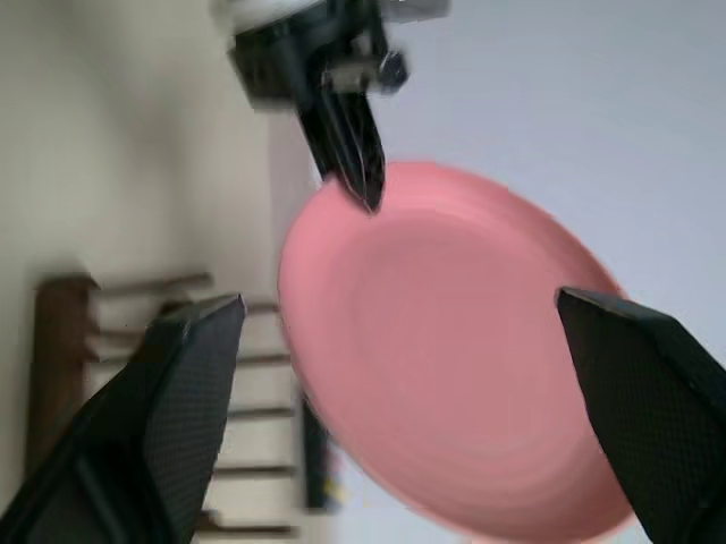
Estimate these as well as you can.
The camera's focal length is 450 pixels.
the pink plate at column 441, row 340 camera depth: 9 in
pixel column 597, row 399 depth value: 3 in
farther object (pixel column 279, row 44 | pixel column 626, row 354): pixel column 279, row 44
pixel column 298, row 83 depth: 8 in
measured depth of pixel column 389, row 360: 8 in
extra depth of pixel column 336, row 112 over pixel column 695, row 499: 6 in
